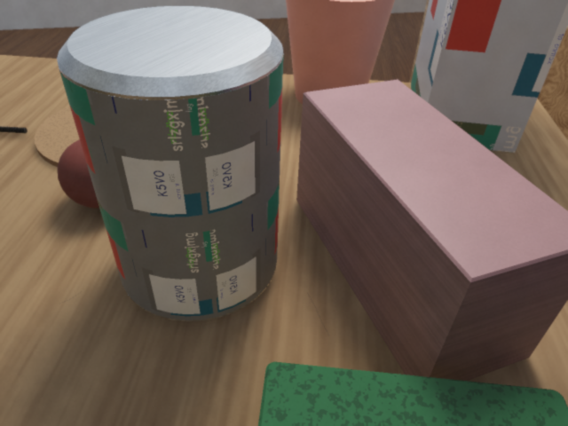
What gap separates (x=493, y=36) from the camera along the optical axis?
0.267m

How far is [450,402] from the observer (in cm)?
14.3

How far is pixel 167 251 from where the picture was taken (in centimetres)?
16.7

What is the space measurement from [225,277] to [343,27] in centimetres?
19.7

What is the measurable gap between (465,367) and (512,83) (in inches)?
7.50

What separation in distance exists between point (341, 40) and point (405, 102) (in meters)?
0.111

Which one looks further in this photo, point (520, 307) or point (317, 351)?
point (317, 351)

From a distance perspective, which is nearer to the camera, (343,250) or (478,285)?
(478,285)

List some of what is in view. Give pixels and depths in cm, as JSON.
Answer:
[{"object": "can", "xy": [182, 152], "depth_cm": 14.0}]

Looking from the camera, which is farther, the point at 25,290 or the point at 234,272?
the point at 25,290

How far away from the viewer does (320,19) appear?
0.298 m

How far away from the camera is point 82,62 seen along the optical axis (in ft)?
0.441

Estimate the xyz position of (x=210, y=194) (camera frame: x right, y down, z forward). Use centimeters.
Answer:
(-2.4, -0.6, 15.3)

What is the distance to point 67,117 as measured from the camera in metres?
0.322

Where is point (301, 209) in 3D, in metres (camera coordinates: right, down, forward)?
(0.010, -0.002, 0.259)

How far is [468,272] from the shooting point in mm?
134

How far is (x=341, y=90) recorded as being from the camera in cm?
22.3

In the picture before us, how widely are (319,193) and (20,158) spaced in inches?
7.66
